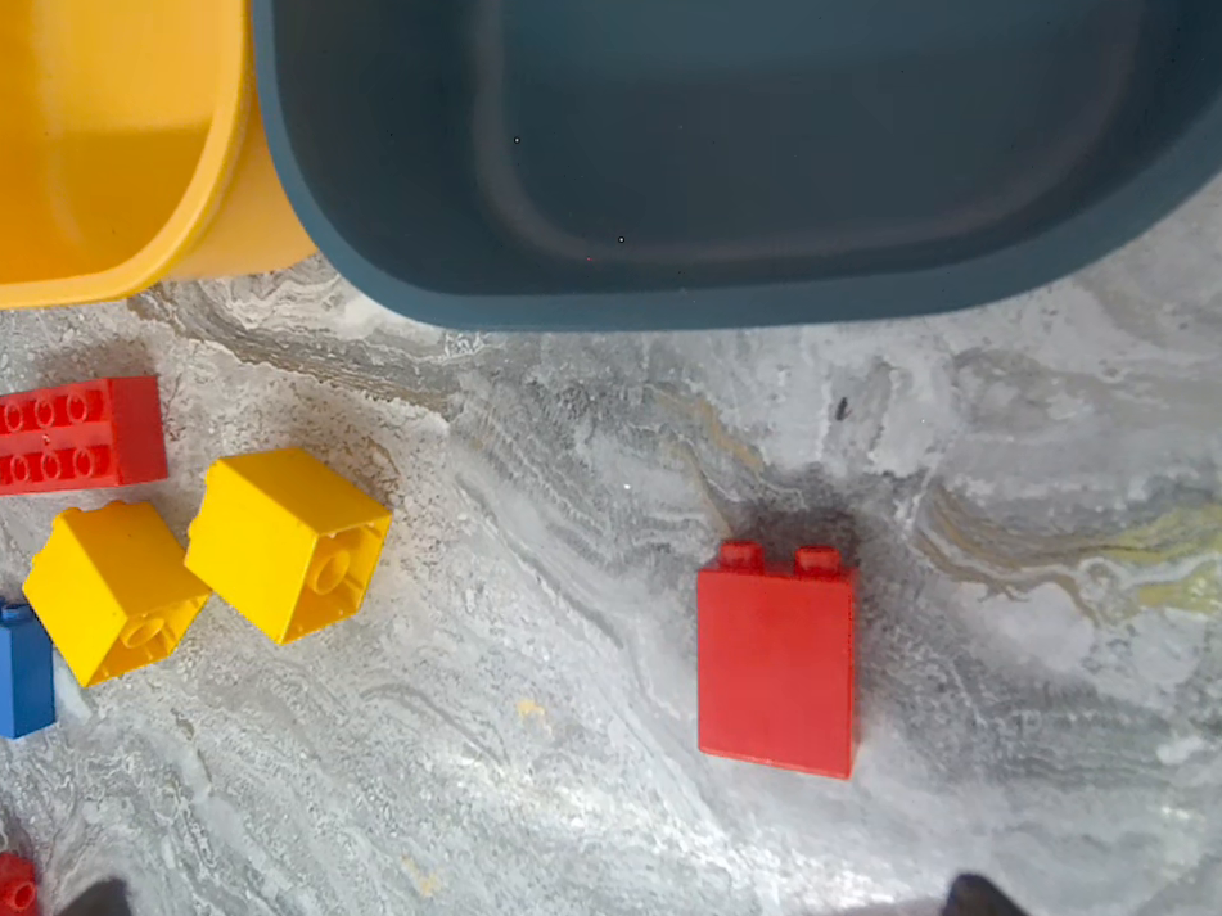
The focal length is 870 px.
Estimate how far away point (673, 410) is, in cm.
20.2
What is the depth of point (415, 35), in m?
0.197
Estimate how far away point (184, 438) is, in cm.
27.9
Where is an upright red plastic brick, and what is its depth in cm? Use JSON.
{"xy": [774, 669], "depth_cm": 18.1}
